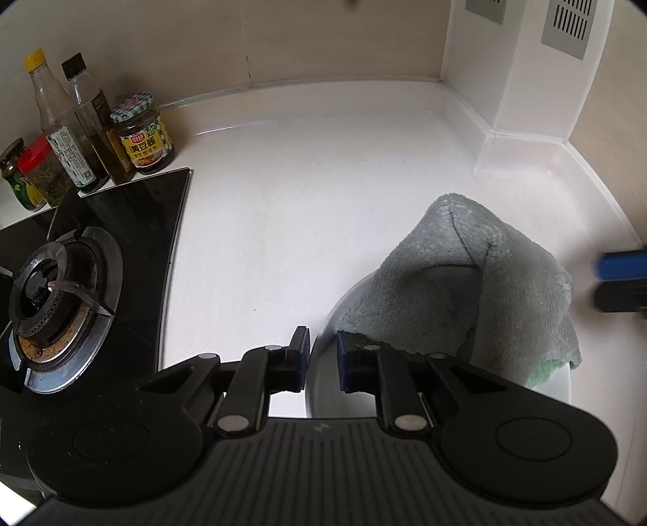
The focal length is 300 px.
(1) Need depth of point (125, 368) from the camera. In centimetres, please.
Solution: ~20.6 cm
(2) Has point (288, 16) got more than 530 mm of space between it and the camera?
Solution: nope
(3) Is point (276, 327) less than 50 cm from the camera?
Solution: yep
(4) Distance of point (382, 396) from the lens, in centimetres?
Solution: ~7.1 cm
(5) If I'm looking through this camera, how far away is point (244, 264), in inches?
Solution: ~10.4 in
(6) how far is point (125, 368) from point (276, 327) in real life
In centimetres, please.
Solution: ~13.9 cm
